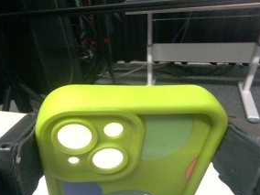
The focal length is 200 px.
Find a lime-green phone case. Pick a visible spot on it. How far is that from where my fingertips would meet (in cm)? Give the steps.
Where the fingertips would meet: at (123, 121), depth ≈ 11.2 cm
Lime-green phone case: at (129, 155), depth ≈ 7.9 cm
Forward = object depth − fingertip depth = 7.9 − 11.2 = -3.3 cm
Right of the fingertips ≈ 0.0 cm
Down from the fingertips ≈ 1.2 cm
Total distance = √(forward² + right² + down²) = √((-3.3)² + 0.0² + 1.2²) = 3.5 cm
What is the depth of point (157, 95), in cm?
7.3
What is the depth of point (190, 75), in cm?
192.1
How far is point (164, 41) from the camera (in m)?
1.814
